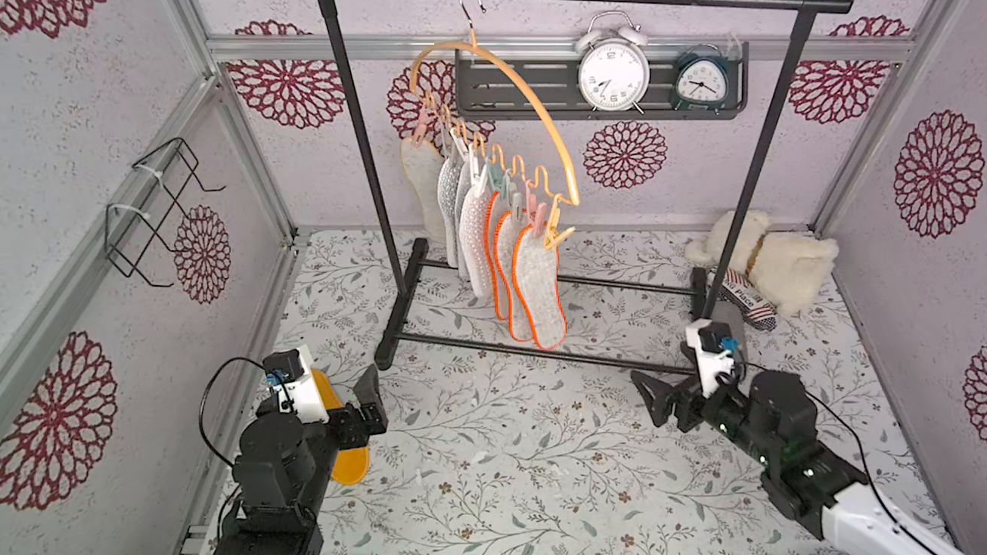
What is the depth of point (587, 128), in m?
1.098
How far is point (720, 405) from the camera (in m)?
0.694
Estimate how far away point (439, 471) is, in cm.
89.8
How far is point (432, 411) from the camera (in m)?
0.969
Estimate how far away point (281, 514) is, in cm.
52.9
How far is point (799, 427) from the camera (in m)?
0.593
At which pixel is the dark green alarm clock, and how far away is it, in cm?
(702, 81), 91.7 cm
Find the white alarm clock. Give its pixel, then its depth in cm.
(612, 75), 88.7 cm
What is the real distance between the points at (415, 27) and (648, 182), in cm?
55.8
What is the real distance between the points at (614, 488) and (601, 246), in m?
0.518
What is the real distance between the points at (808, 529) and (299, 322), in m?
0.902
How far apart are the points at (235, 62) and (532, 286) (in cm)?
67.6
